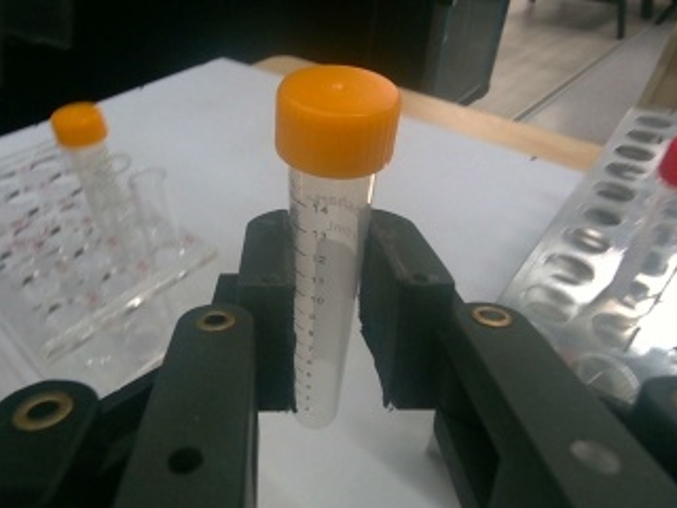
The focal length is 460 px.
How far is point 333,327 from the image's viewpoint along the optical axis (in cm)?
9.9

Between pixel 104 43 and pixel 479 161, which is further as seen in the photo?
pixel 104 43

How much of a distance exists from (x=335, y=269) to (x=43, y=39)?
0.14 m

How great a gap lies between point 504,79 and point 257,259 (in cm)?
263.1

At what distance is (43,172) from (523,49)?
3027 mm

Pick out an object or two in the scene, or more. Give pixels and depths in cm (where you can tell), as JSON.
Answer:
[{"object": "metal rack", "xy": [650, 307], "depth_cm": 17.8}, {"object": "tube", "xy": [326, 276], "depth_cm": 8.8}, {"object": "clear rack", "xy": [58, 263]}]

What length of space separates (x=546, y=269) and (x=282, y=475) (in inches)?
5.47

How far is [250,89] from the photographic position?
0.51m

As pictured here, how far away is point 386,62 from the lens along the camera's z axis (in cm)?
143.8

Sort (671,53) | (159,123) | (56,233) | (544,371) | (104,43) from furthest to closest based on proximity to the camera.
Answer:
(671,53), (104,43), (159,123), (56,233), (544,371)

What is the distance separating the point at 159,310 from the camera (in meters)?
0.22

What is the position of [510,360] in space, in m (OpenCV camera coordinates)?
(0.023, 0.015, 0.066)

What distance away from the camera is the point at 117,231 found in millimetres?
203

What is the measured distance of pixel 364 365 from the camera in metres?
0.24

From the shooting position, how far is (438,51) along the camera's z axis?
1.52 meters

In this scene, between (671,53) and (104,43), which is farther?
(671,53)

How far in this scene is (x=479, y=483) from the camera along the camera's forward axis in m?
0.07

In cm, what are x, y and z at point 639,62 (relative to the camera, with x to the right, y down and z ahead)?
(161.2, -103.3, 263.2)
